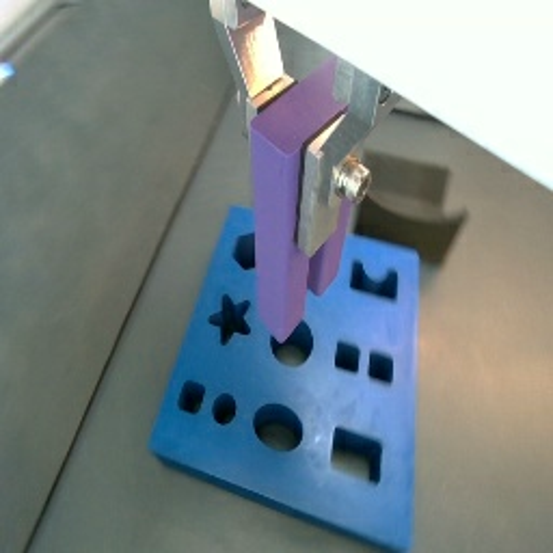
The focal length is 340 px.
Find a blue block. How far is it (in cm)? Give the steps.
Position in the image: (318, 424)
Edge pixels: (189, 329), (415, 404)
Size in the image = sqrt((415 - 189)^2 + (404 - 329)^2) = 238 px
Real size ≈ 22.4 cm
Depth = focal length * real size / size in the image = 340 * 22.4 / 238 = 32.0 cm
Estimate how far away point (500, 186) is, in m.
0.490
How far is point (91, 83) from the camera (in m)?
0.429
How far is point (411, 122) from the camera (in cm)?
55.6
